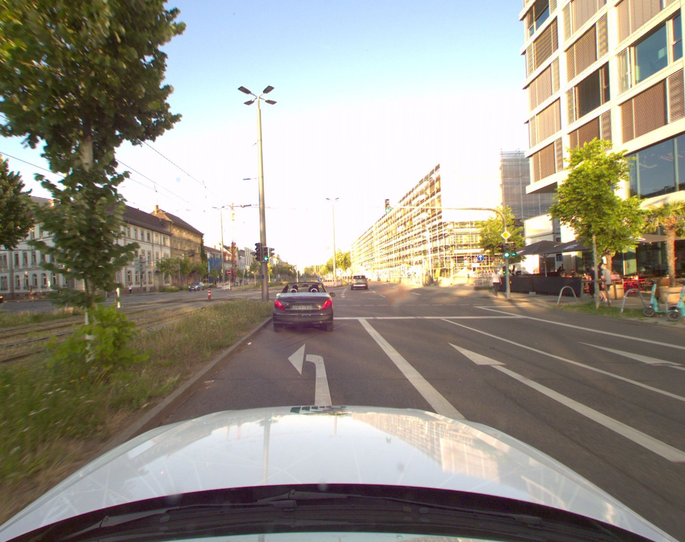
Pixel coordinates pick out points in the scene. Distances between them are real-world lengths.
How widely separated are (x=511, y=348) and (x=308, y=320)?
4.71 meters

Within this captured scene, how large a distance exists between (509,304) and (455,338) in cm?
1070

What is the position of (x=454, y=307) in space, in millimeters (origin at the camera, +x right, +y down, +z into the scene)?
(5079, 1687, 16344)

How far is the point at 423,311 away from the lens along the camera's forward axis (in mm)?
14381

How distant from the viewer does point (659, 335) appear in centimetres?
890

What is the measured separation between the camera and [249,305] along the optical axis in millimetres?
13661

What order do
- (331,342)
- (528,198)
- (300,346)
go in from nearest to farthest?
(300,346)
(331,342)
(528,198)

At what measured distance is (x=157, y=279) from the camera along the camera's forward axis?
65.6m

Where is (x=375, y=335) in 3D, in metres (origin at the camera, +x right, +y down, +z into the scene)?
(0.80, 1.62, 8.73)

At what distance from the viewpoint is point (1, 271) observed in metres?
52.8

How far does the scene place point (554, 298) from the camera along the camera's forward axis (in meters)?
19.5

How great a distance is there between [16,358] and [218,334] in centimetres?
384

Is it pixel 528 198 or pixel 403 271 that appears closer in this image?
pixel 403 271

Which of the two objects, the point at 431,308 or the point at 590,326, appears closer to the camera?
the point at 590,326

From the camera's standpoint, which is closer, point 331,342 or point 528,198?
point 331,342

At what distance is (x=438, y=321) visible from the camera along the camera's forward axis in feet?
37.9

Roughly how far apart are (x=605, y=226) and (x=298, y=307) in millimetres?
12361

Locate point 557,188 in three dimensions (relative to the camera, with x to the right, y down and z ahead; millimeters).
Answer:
(8937, -3378, 15260)

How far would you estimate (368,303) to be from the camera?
18.8 m

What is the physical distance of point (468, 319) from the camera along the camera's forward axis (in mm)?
12029

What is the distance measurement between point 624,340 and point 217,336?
361 inches

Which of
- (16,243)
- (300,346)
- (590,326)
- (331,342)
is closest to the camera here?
(300,346)

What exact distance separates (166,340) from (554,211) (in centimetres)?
1558
